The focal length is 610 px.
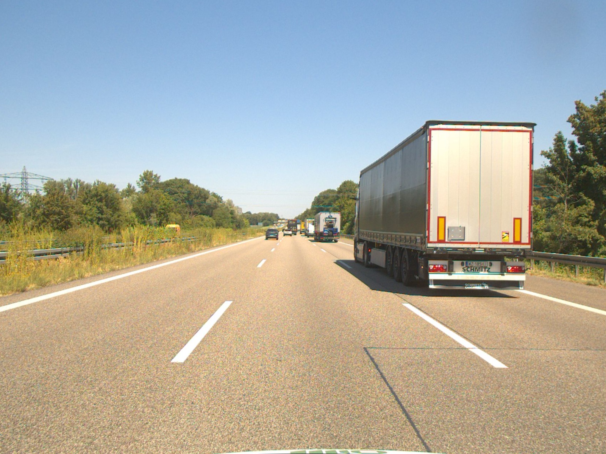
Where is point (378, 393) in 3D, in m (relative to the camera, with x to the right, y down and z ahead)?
(0.74, 1.54, 5.95)

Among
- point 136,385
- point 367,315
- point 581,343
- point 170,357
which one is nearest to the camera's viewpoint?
point 136,385

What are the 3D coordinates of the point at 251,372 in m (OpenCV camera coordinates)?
(-0.57, 1.52, 6.74)

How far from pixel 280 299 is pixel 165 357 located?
661 cm

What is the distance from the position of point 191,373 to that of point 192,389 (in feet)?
2.04

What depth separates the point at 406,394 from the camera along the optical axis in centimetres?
592

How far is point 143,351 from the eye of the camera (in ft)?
25.4

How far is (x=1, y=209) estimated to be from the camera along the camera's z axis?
6295cm

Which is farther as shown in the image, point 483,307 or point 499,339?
point 483,307

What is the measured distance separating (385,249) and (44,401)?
18569mm

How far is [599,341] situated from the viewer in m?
8.91

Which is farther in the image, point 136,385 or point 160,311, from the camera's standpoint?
point 160,311

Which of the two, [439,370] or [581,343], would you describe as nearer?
[439,370]

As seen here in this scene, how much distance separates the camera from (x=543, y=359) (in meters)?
7.49

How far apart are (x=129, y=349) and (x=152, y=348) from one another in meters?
0.32

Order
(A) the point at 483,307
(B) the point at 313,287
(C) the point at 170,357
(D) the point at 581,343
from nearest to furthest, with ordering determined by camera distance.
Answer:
(C) the point at 170,357 → (D) the point at 581,343 → (A) the point at 483,307 → (B) the point at 313,287

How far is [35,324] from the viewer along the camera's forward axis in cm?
981

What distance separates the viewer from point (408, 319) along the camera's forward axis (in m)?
10.8

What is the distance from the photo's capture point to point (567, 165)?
106ft

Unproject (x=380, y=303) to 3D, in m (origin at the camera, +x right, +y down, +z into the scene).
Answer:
(1.69, 1.58, 13.23)

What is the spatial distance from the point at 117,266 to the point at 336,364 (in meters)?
16.1

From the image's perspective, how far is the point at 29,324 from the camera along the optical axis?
32.1 ft

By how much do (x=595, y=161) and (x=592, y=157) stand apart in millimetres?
1403
